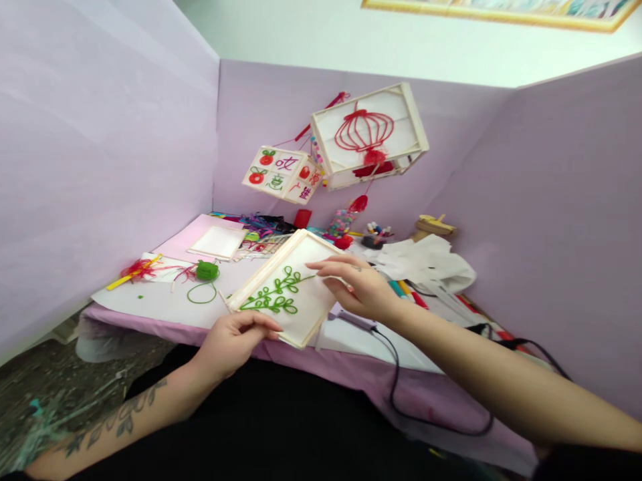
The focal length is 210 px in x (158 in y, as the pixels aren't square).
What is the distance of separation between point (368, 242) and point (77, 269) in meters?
0.792

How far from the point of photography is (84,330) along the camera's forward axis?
27.7 centimetres

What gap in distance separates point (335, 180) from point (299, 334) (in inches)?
23.30

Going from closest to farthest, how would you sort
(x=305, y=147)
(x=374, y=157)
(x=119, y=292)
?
(x=119, y=292) → (x=374, y=157) → (x=305, y=147)

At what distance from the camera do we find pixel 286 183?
1.788ft

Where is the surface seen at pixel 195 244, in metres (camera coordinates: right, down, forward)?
(-0.337, 0.014, 0.511)

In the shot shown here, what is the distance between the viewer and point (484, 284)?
65.8cm

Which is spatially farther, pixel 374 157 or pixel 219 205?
pixel 219 205

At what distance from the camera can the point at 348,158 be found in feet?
1.687

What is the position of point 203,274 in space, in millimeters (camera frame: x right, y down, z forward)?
(-244, 98, 397)

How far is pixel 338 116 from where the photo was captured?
51.0cm

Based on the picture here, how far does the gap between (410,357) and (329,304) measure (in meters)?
0.188

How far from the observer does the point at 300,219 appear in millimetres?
805

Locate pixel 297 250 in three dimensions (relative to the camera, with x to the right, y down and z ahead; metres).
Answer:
(-0.037, 0.020, 0.336)

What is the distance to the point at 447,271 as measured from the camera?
0.636 meters

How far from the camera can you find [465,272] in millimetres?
621

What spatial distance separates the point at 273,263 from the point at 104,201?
0.306 meters

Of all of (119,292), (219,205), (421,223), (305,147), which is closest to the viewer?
(119,292)

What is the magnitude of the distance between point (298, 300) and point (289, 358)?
5.14 inches

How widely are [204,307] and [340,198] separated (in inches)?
25.90

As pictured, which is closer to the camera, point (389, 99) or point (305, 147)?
point (389, 99)

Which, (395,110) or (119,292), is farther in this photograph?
(395,110)

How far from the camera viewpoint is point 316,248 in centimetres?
35.3
